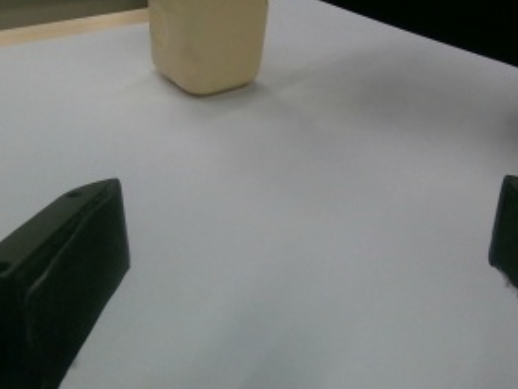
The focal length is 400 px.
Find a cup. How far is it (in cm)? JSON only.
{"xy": [207, 17], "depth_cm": 30.6}
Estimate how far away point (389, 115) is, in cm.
37.2
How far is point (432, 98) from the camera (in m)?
0.41
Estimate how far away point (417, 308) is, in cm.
20.6
